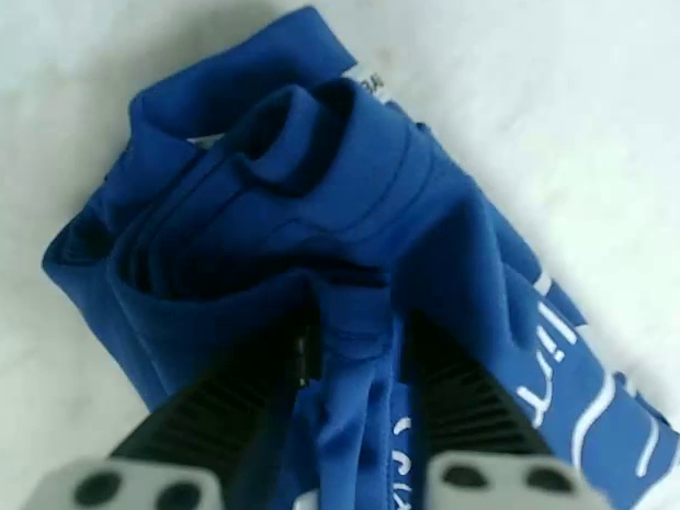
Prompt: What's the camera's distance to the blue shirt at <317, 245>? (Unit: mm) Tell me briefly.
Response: Looking through the camera, the blue shirt at <317, 245> is about 119 millimetres away.

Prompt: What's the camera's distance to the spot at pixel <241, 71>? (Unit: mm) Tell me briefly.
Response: Looking through the camera, the spot at pixel <241, 71> is about 120 millimetres away.

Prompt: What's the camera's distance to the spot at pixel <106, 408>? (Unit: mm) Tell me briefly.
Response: Looking through the camera, the spot at pixel <106, 408> is about 157 millimetres away.

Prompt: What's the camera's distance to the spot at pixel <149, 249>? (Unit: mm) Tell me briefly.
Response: Looking through the camera, the spot at pixel <149, 249> is about 120 millimetres away.

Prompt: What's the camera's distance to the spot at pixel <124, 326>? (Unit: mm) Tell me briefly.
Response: Looking through the camera, the spot at pixel <124, 326> is about 130 millimetres away.

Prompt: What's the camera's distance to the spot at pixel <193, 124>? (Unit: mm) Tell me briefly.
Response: Looking through the camera, the spot at pixel <193, 124> is about 124 millimetres away.

